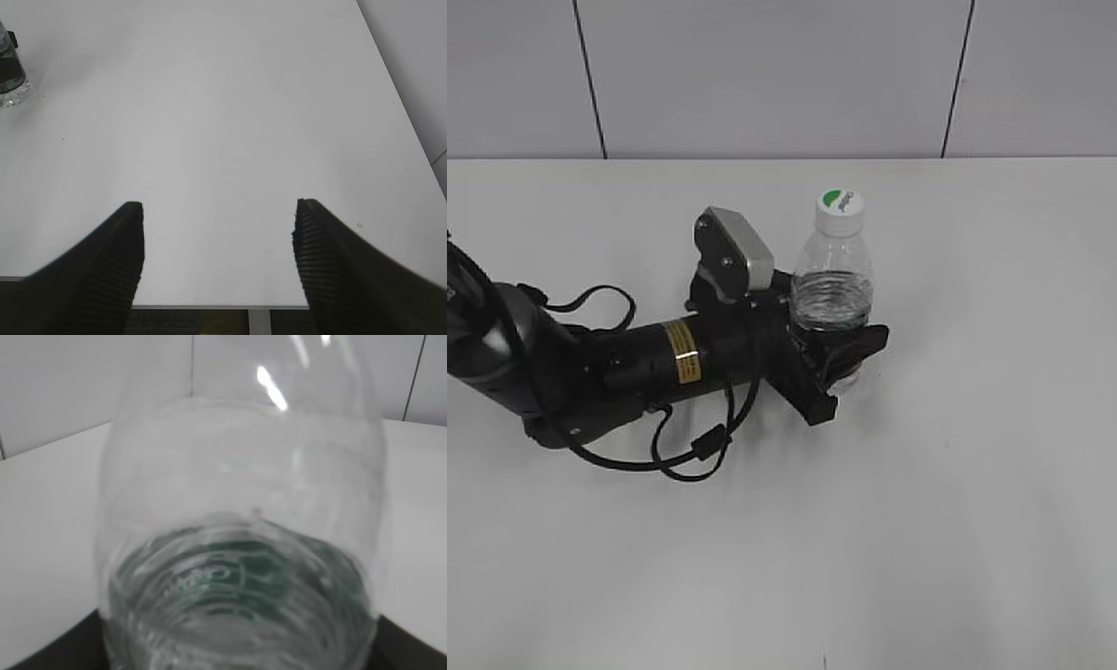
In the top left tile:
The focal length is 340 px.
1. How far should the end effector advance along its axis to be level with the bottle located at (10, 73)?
0.328 m
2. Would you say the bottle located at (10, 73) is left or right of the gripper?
left
